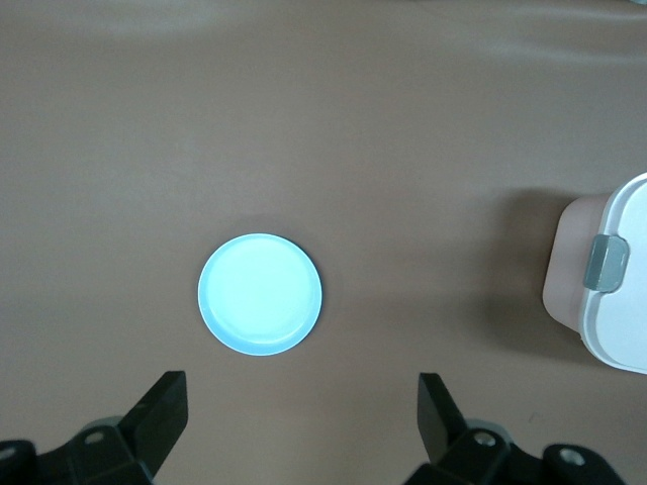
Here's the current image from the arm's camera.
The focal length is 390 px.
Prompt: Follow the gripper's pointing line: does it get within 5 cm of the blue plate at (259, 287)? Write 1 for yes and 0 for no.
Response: 0

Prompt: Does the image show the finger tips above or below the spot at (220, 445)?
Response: Above.

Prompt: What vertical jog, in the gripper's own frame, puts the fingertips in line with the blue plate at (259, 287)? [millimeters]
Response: Down by 38 mm.

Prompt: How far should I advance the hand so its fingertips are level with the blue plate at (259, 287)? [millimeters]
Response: 435 mm.

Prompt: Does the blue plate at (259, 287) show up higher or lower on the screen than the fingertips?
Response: Higher.

